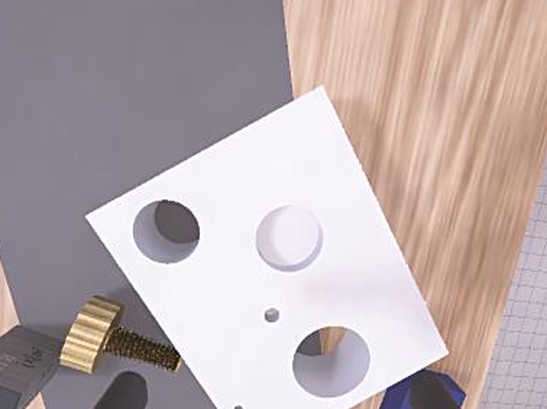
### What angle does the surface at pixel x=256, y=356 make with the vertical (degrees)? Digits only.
90

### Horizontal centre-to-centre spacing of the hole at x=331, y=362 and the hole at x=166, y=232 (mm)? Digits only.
132

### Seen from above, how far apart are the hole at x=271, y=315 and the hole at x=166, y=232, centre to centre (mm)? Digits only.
80

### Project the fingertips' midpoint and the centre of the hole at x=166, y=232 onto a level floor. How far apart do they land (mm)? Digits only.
65

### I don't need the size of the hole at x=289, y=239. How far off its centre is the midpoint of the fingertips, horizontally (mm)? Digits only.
35

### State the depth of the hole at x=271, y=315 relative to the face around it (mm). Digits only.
12

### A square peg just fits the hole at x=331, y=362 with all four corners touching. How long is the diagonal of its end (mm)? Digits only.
52

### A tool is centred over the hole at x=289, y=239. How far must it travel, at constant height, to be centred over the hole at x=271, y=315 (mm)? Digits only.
49

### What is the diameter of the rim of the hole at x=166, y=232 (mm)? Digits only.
38

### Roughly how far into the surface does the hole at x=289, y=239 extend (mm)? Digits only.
15

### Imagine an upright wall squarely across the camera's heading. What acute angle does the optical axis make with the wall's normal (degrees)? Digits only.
82

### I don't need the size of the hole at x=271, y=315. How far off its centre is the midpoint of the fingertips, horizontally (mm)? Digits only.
19

